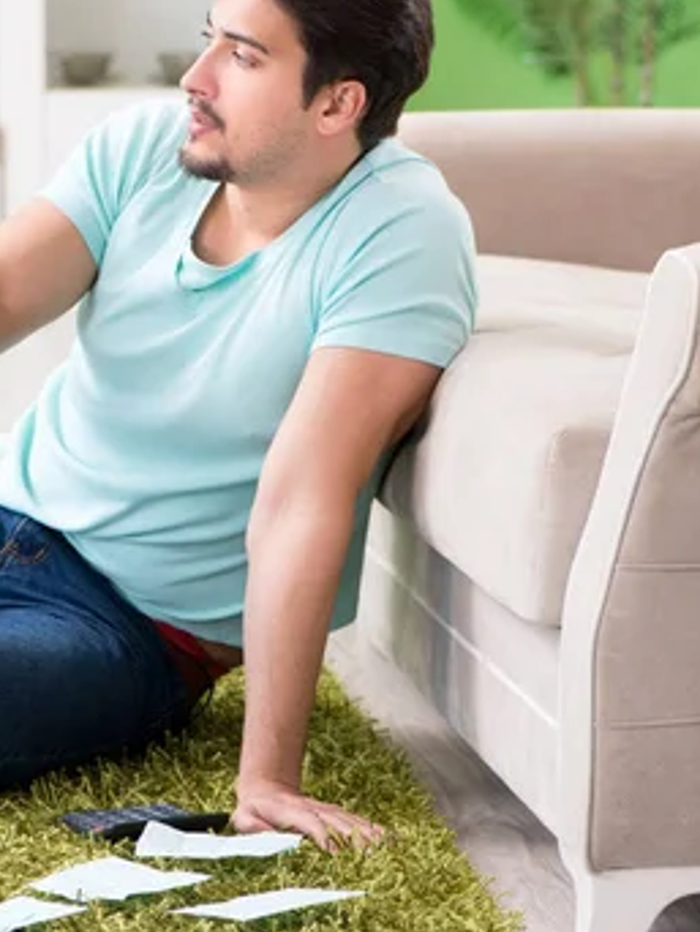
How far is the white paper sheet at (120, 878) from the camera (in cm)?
340.7
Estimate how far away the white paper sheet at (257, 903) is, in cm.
335.1
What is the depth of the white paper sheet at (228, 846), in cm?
349.9
